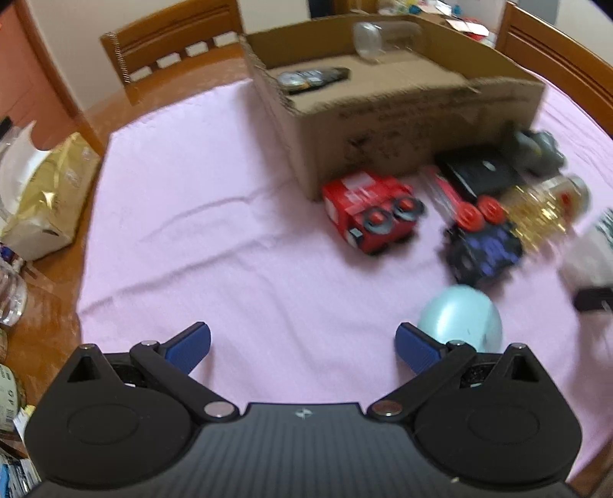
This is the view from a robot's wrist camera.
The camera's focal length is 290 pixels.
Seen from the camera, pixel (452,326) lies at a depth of 124 millimeters.
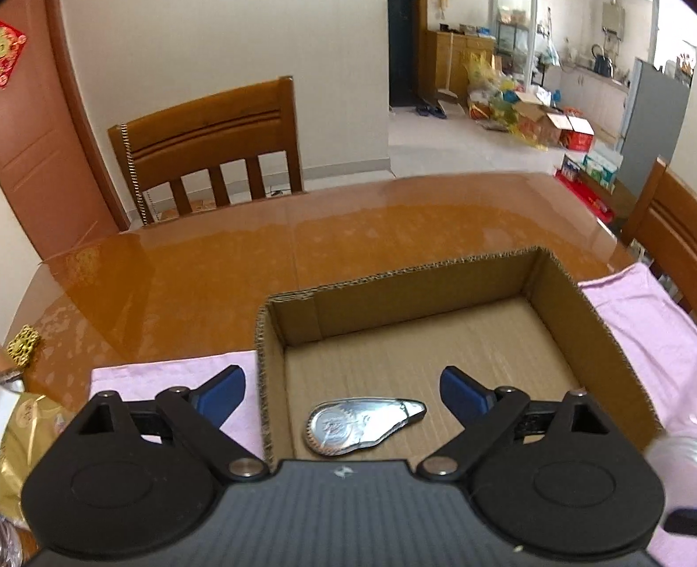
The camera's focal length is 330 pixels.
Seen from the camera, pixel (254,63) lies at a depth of 1403 millimeters.
